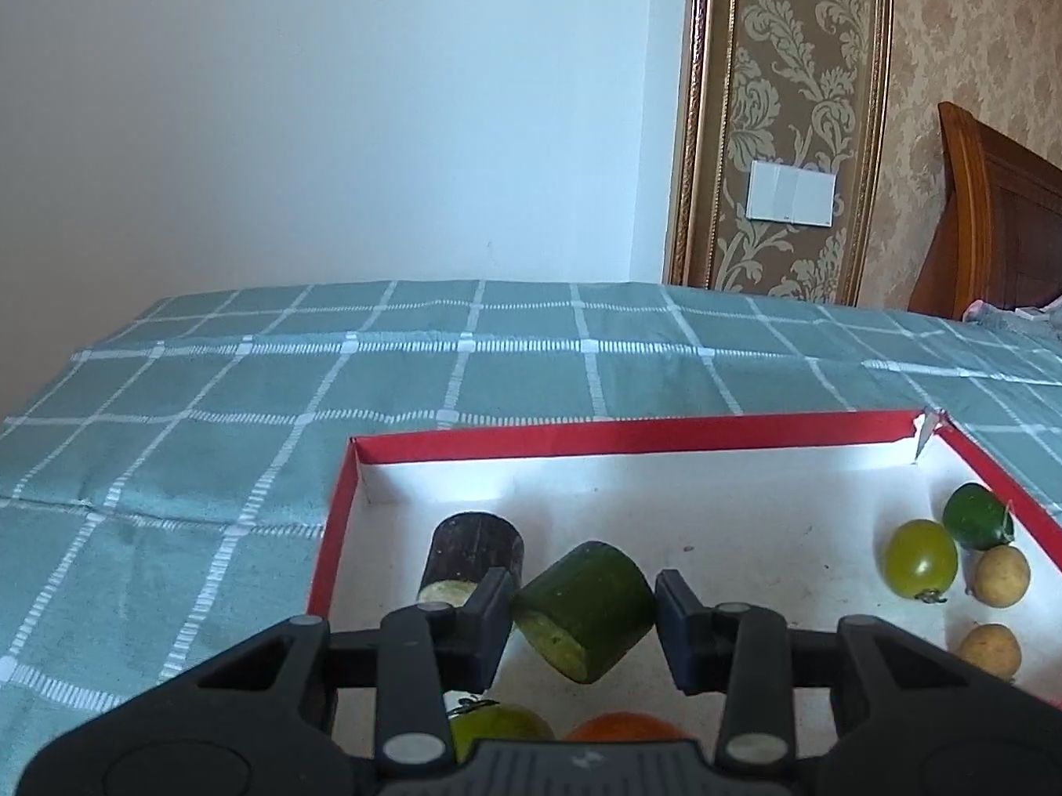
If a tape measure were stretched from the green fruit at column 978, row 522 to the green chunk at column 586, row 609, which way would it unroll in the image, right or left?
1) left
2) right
1) left
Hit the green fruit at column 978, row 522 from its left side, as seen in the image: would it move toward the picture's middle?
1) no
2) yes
1) no
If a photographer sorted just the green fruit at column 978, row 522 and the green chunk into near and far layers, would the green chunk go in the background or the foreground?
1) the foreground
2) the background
1) the foreground
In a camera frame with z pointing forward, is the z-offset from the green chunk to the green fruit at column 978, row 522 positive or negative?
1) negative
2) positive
2) positive
